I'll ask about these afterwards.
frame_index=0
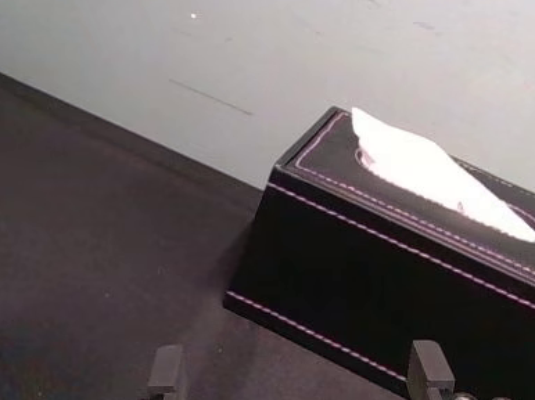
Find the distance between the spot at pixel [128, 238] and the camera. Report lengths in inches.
roughly 13.3 inches
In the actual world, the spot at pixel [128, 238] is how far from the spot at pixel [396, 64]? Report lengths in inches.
roughly 15.8 inches
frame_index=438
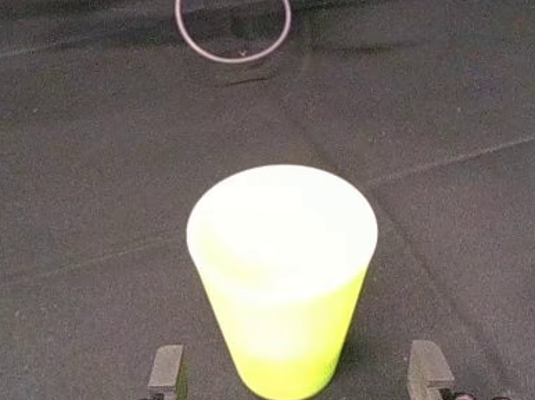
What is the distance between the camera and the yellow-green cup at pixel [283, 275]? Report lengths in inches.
roughly 8.3 inches
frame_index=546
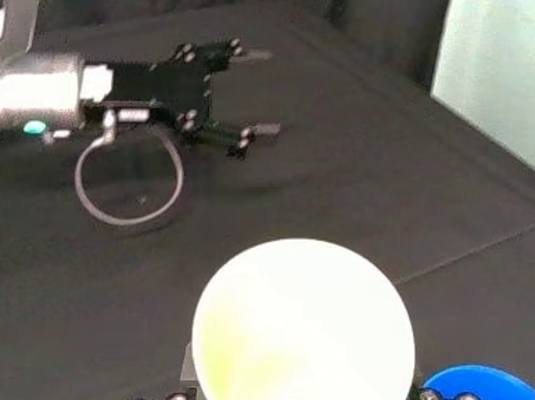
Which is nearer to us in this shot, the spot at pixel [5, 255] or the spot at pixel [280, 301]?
the spot at pixel [280, 301]
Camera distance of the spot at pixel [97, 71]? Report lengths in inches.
roughly 16.4 inches
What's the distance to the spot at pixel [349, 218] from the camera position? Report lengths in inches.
roughly 18.7 inches
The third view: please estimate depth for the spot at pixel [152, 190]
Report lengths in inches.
roughly 19.7 inches
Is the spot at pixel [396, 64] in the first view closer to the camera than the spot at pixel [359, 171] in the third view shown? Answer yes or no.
no
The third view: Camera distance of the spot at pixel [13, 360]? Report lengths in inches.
roughly 14.1 inches
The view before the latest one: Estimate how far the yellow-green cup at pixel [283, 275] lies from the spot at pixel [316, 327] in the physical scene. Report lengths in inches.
roughly 1.6 inches
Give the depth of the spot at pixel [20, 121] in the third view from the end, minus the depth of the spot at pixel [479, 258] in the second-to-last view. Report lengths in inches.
5.5 inches
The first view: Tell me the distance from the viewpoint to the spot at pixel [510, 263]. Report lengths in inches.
roughly 10.1 inches
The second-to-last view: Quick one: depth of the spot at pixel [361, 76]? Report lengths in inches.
roughly 16.4 inches
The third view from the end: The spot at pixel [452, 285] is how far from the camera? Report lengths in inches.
roughly 10.1 inches
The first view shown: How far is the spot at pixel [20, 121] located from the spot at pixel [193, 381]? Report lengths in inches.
roughly 10.4 inches
